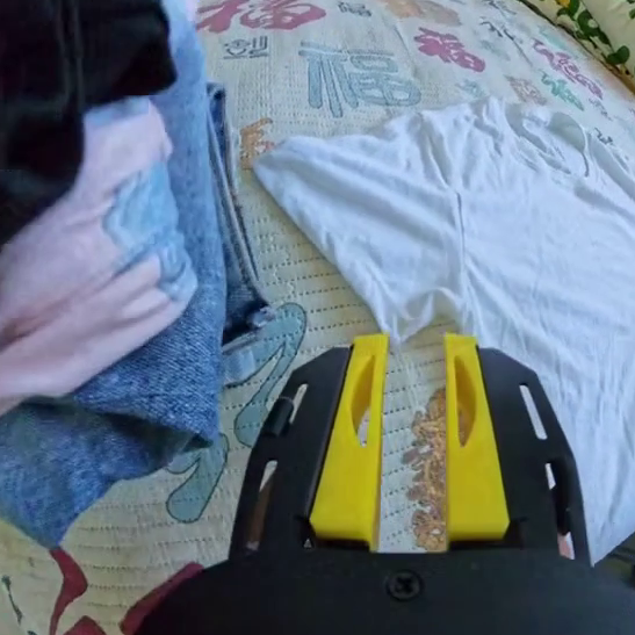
Range to the surface at (628,355)? No need to be exact. Reply in plain English.
Answer: The camera is 34 centimeters from the surface at (628,355).
Range to the surface at (222,185)? No need to be exact. Reply in plain English.
Answer: The camera is 22 centimeters from the surface at (222,185).
Range to the surface at (279,288)? No need to be exact. Reply in plain English.
Answer: The camera is 35 centimeters from the surface at (279,288).
Range to the surface at (589,430)? No need to be exact. Reply in plain English.
Answer: The camera is 31 centimeters from the surface at (589,430).
Range to the surface at (406,333)? No need to be exact. Reply in plain English.
Answer: The camera is 34 centimeters from the surface at (406,333).
